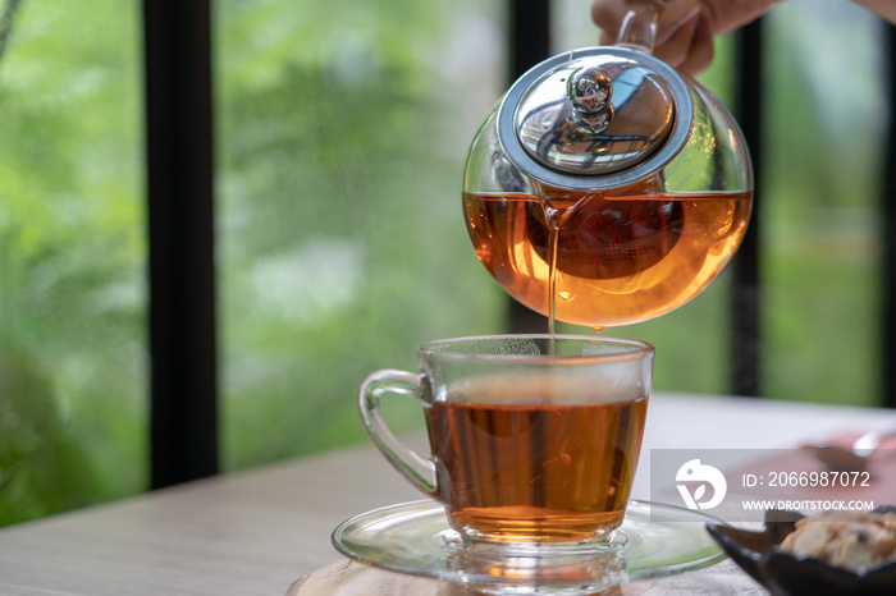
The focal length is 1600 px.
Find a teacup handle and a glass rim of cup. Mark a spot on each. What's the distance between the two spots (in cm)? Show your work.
Teacup handle: pixel (387, 438), depth ≈ 58.8 cm
Glass rim of cup: pixel (540, 357), depth ≈ 54.8 cm
Gap across the image ≈ 6.3 cm
Depth gap = 58.8 - 54.8 = 4.0 cm
Straight-line distance = √(gap across the image² + depth gap²) = √(6.3² + 4.0²) = 7.5 cm
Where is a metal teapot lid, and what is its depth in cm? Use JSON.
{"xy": [595, 118], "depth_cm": 59.7}
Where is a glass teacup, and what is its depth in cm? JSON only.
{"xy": [522, 432], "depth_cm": 56.0}
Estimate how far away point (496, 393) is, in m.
0.56
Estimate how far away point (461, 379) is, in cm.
56.3
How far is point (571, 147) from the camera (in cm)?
59.7
